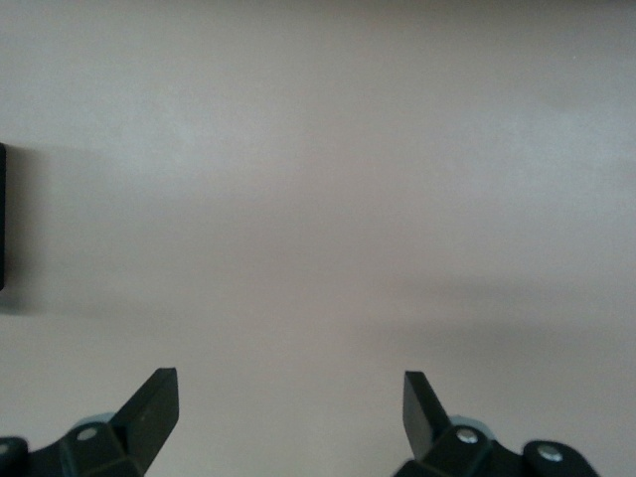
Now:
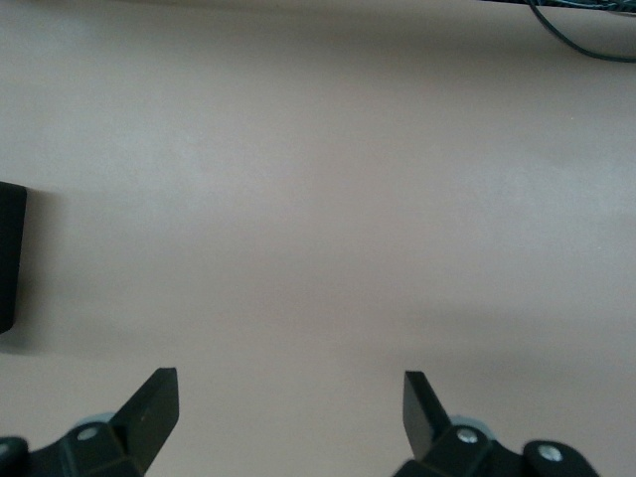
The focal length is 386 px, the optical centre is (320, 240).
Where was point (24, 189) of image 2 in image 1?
[3, 145]
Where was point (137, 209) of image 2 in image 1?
[122, 164]
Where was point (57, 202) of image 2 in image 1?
[37, 158]
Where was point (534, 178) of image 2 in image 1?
[532, 123]
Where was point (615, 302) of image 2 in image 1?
[612, 250]
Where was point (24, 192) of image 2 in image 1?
[3, 149]
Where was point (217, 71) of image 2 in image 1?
[197, 14]
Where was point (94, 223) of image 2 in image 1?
[78, 180]
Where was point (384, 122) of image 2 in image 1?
[376, 66]
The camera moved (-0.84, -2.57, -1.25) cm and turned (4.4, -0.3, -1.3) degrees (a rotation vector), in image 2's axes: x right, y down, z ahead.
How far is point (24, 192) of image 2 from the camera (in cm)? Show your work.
Match in image 1: (3, 149)
Lens distortion: small
Corrected for the turn = (3, 149) rotated by (-4.4, 0.3, 1.3) degrees = (13, 173)
Disparity in y = 173 - 192 = -19 px
Pixels from centre = 173 - 240 = -67 px
Depth = (focal length * move down - pixels from centre * move ahead) / disparity = (386 * (-2.57) - (-67) * (-1.25)) / (-19) = (-992.02 - 83.75) / (-19) = -1075.77 / (-19) = 56.6 cm
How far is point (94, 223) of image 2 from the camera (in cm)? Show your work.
Match in image 1: (78, 180)
Lens distortion: small
Corrected for the turn = (78, 180) rotated by (-4.4, 0.3, 1.3) degrees = (84, 205)
Disparity in y = 205 - 223 = -18 px
Pixels from centre = 205 - 240 = -35 px
Depth = (focal length * move down - pixels from centre * move ahead) / disparity = (386 * (-2.57) - (-35) * (-1.25)) / (-18) = (-992.02 - 43.75) / (-18) = -1035.77 / (-18) = 57.5 cm
